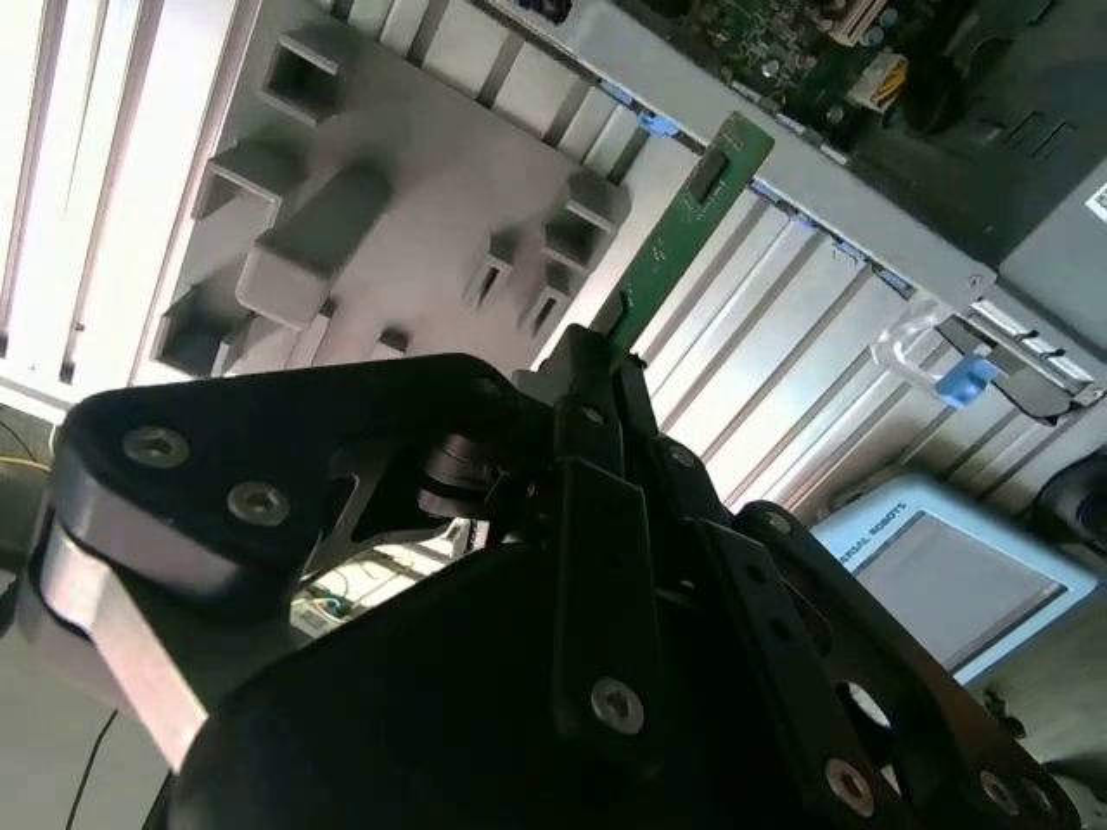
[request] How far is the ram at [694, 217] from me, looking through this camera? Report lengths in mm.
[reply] 154 mm
